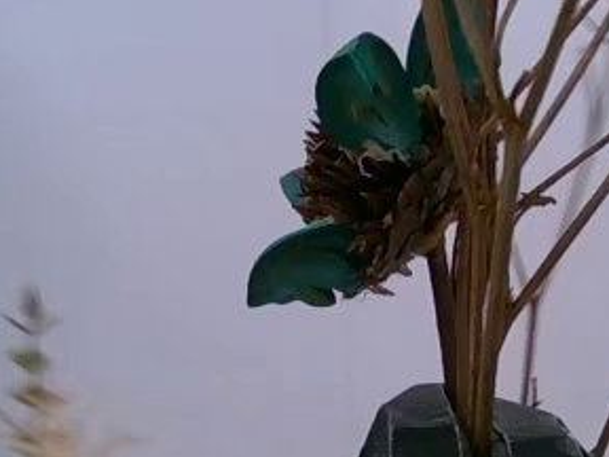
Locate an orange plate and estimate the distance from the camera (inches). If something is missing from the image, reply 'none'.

none

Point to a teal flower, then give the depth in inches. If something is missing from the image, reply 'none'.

(x=360, y=147), 3.9 inches

